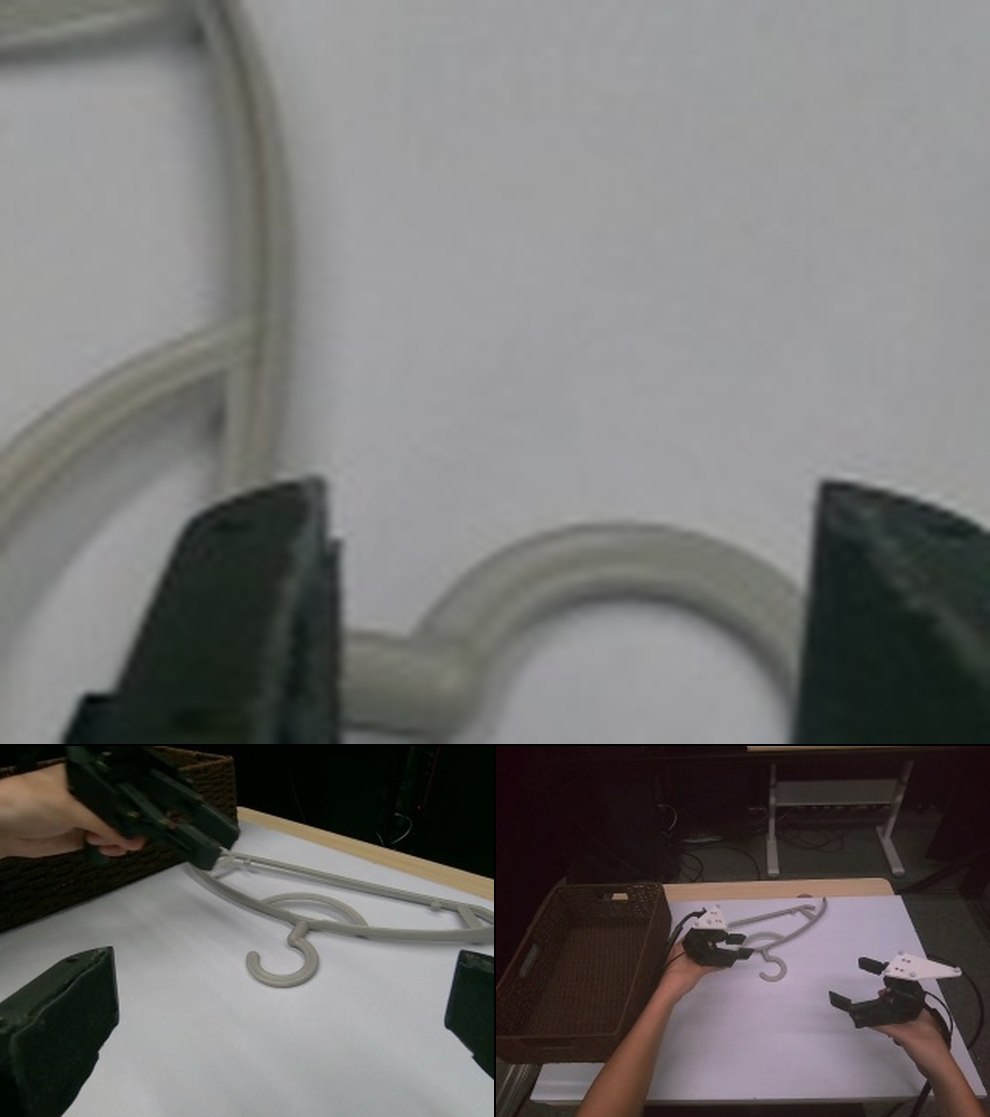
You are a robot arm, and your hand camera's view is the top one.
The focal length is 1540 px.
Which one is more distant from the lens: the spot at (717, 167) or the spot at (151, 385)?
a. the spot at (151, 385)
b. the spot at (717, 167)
b
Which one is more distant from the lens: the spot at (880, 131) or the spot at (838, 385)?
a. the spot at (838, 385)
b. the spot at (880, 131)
b
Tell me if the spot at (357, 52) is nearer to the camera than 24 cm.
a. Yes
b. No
b
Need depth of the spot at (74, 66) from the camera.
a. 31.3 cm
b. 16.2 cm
a
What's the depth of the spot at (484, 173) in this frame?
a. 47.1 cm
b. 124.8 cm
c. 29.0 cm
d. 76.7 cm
c
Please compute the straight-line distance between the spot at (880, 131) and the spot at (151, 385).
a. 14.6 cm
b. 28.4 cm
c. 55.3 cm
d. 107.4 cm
a
